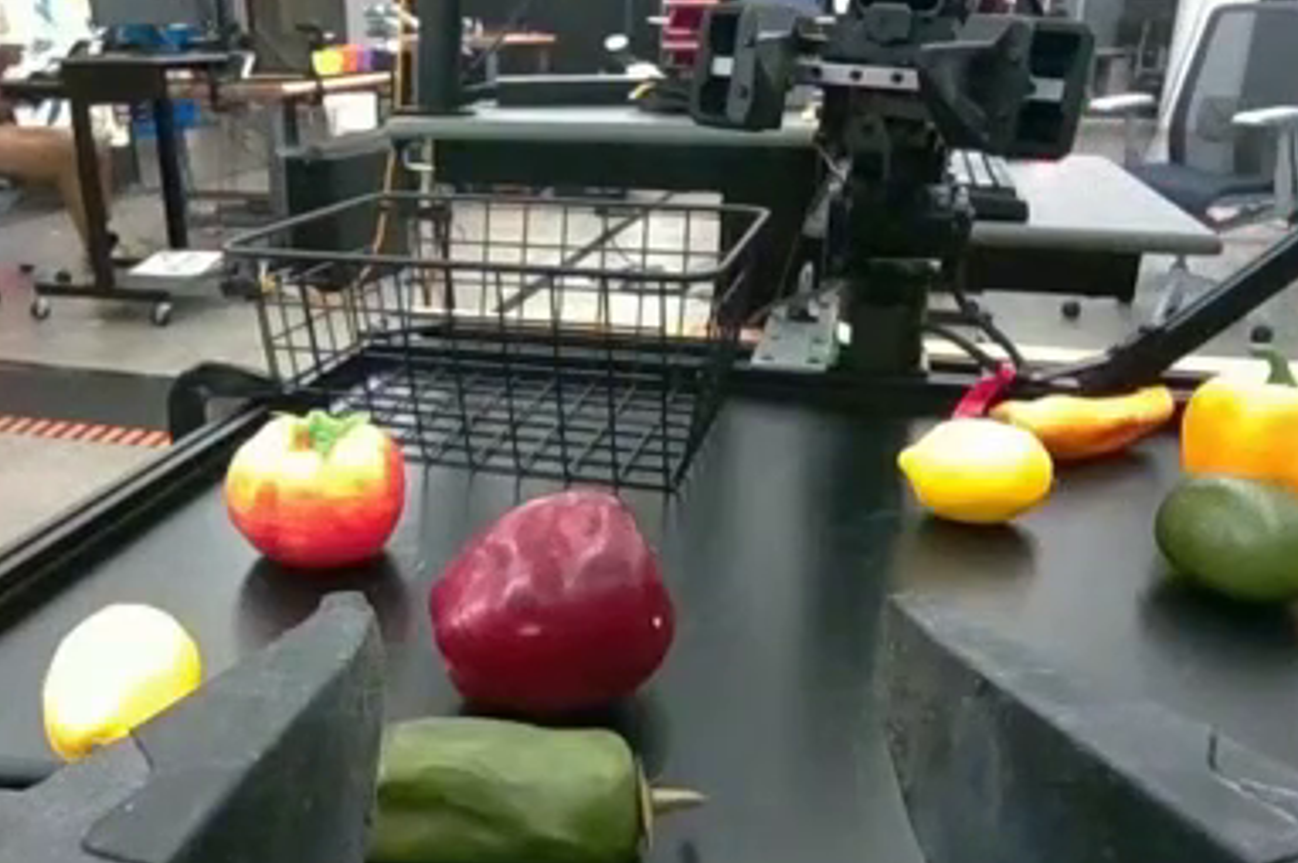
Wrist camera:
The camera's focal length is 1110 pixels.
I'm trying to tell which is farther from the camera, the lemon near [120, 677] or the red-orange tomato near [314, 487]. The red-orange tomato, it's more distant.
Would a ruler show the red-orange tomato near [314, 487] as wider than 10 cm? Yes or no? no
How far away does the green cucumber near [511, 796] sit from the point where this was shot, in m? Around 0.315 m.
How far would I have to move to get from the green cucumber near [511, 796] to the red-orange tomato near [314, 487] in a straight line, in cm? Around 20.6 cm.
